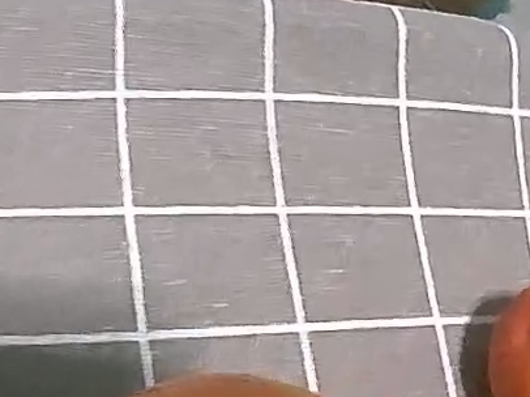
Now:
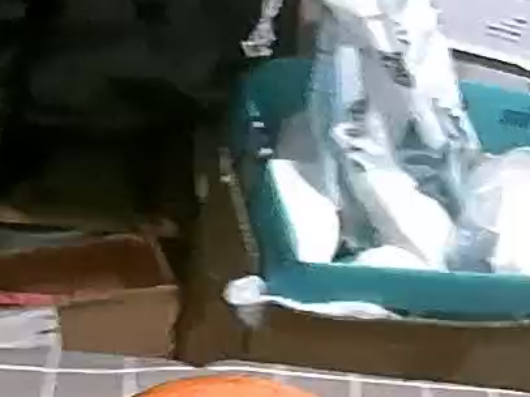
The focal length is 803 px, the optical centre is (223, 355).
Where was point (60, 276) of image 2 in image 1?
out of view
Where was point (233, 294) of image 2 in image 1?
out of view
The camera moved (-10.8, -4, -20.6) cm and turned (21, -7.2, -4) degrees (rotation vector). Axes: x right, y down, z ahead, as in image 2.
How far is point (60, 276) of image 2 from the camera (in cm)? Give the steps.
Match in image 1: out of view, so can't triangulate
Depth ~ 82.5 cm
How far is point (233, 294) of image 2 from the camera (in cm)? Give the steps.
Match in image 1: out of view, so can't triangulate
Depth ~ 57.3 cm
